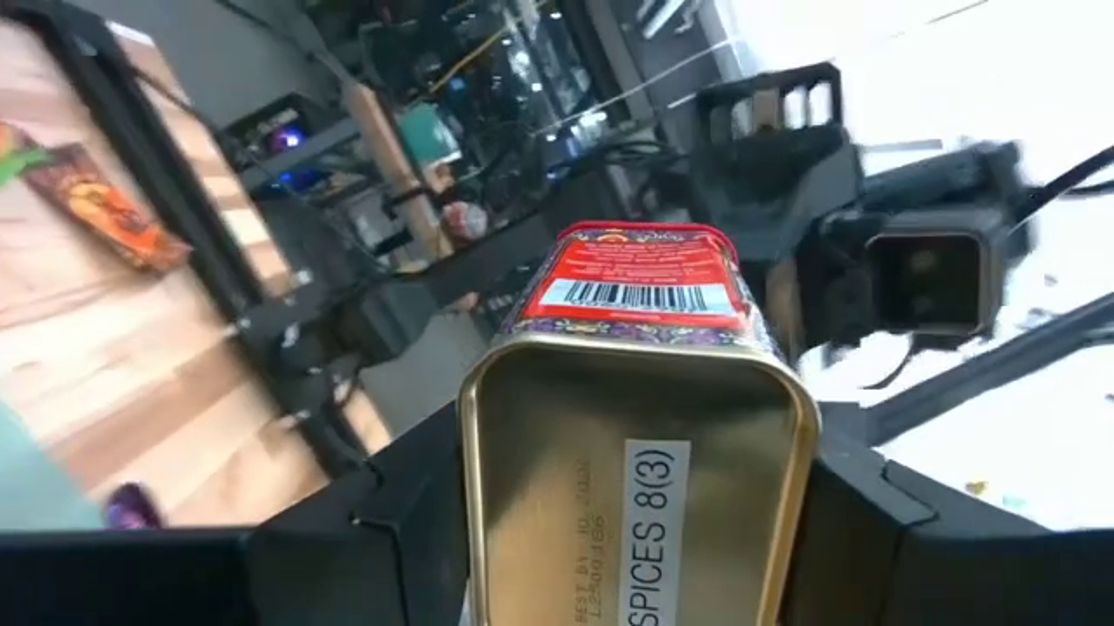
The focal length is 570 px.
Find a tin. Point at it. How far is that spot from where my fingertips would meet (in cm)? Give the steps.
Where the fingertips would meet: pixel (613, 417), depth ≈ 11.0 cm
Tin: pixel (639, 418), depth ≈ 7.8 cm
Ahead = object depth - fingertip depth = 7.8 - 11.0 = -3.2 cm
Right of the fingertips ≈ 0.1 cm
Down from the fingertips ≈ -0.5 cm
Straight-line distance = sqrt(ahead^2 + right^2 + down^2) = sqrt((-3.2)^2 + 0.1^2 + (-0.5)^2) = 3.2 cm
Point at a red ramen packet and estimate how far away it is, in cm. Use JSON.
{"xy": [63, 176], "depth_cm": 44.5}
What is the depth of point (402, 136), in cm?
199.1
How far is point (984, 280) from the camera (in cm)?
22.2
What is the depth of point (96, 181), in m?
0.48
